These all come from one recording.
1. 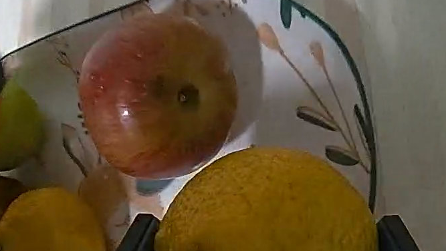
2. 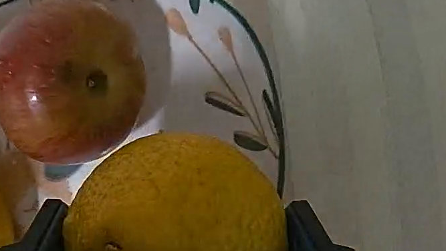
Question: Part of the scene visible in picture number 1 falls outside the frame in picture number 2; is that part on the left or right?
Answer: left

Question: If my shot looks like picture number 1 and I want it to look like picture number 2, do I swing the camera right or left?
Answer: right

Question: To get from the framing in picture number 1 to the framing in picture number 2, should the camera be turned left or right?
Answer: right

